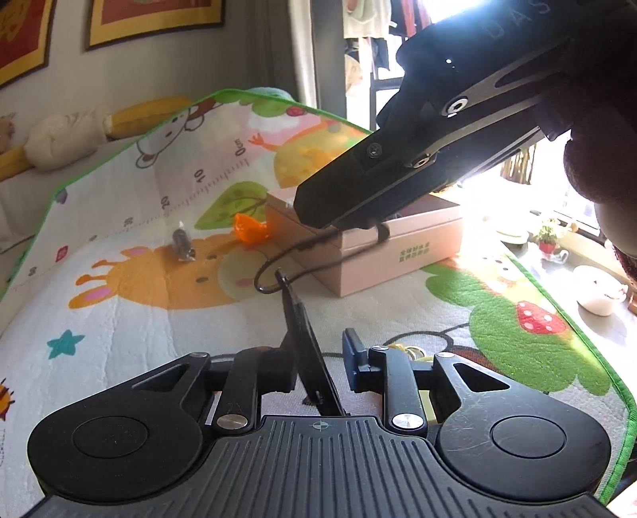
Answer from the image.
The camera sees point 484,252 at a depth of 37.8 centimeters.
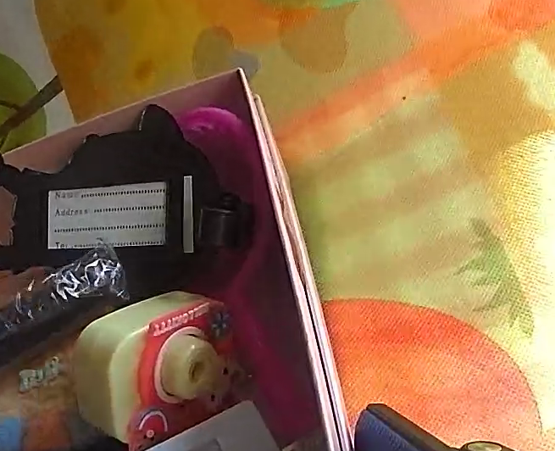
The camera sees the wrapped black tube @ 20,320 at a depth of 20.4 centimeters.
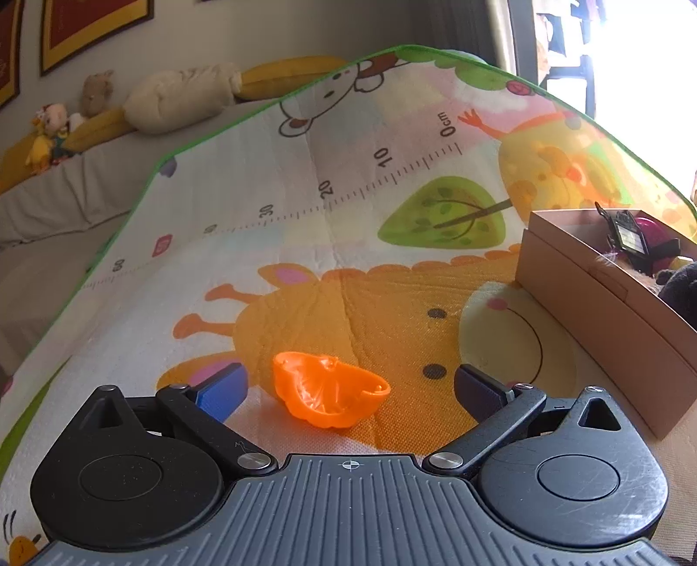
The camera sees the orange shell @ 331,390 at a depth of 15.9 centimeters.
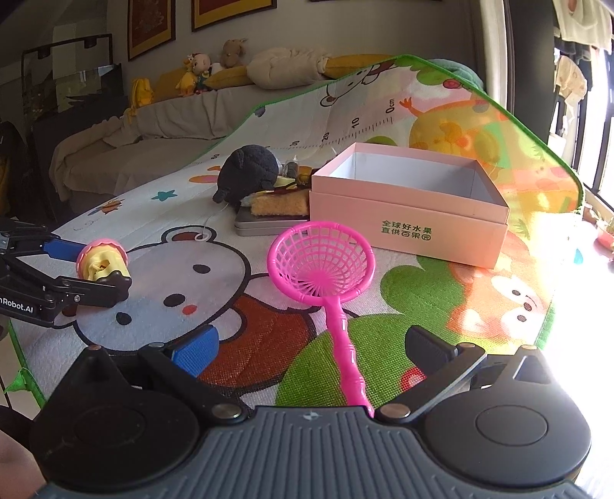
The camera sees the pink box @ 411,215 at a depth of 25.5 centimeters.
